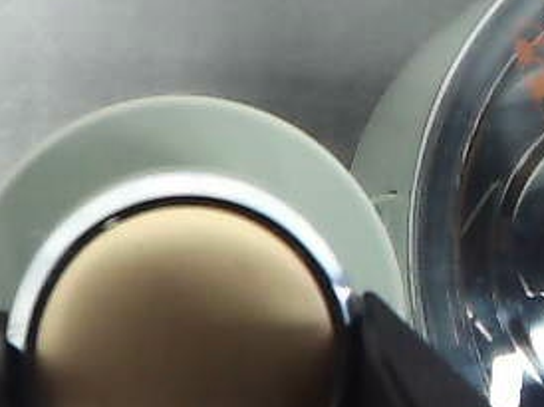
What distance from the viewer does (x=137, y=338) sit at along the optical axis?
0.11 metres

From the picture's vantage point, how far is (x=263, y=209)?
0.12m

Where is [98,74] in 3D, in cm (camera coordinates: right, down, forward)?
(-8.2, -6.0, 41.6)

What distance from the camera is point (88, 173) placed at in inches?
4.90

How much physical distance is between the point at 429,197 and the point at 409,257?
0.063 feet

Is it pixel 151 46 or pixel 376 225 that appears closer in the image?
pixel 376 225

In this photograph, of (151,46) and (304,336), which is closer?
(304,336)

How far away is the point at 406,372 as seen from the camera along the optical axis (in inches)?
4.17

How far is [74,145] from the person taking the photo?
0.13 meters

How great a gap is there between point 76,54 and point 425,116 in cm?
20.0

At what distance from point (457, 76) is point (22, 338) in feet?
0.65

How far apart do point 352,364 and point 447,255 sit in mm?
186

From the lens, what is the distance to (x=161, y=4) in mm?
420

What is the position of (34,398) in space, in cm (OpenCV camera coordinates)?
(-2.8, 2.3, 10.9)

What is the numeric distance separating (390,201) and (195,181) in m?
0.18

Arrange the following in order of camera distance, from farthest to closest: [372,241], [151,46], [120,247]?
[151,46]
[372,241]
[120,247]

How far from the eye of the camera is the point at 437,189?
0.28 metres

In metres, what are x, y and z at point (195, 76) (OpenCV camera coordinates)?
(-0.036, -0.059, 0.418)

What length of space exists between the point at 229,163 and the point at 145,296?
0.02 meters

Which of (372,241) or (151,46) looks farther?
(151,46)

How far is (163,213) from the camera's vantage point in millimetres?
113

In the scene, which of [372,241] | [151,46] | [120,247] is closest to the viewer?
[120,247]

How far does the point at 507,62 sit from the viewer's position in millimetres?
282
